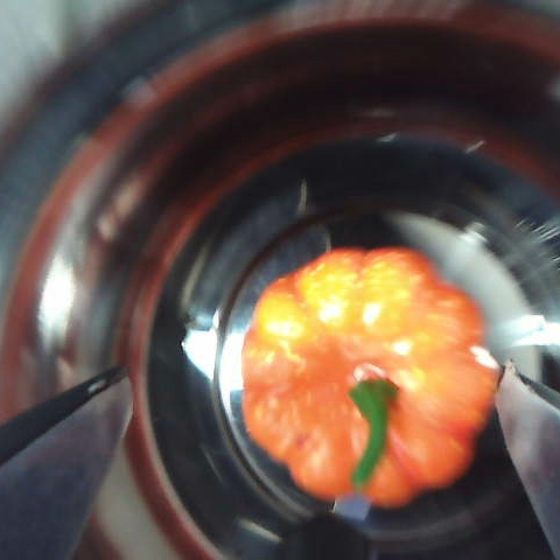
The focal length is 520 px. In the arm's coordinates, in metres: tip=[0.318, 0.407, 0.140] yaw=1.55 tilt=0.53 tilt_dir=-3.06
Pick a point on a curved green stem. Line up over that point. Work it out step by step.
Curved green stem: pixel (373, 404)
Where the gripper would land: (317, 378)
Offset right in the image: about 0.014 m
Offset up in the image: about -0.006 m
Image right, in the arm's axes = (cos(yaw), sin(yaw)) = (cos(1.55), sin(1.55)) = (0.021, 1.000)
Image up, in the arm's axes = (-sin(yaw), cos(yaw)) = (-1.000, 0.021)
Move = offset right * image right + offset up * image up = 0.014 * (0.021, 1.000) + (-0.006) * (-1.000, 0.021) = (0.006, 0.014) m
Target = tip + move = (0.318, 0.407) + (0.006, 0.014) = (0.324, 0.421) m
Distance to move = sqrt(0.006^2 + 0.014^2) = 0.015 m
Lined up before the move (within 0.02 m)? 0.015 < 0.02, so yes
